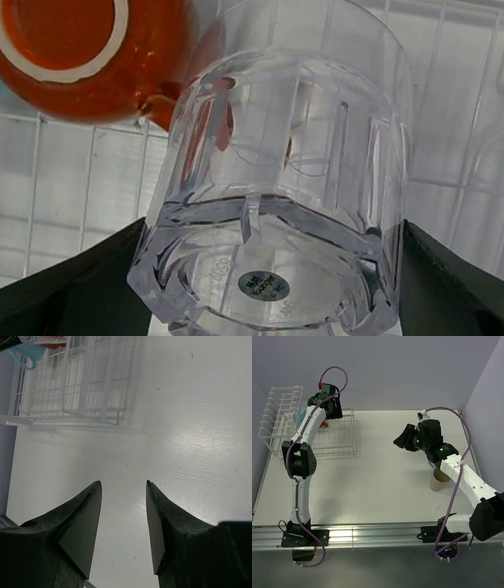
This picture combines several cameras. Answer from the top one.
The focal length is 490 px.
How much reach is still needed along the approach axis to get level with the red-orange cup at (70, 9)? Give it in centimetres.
Around 7.0 cm
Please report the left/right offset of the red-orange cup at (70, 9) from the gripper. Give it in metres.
0.075 m to the left
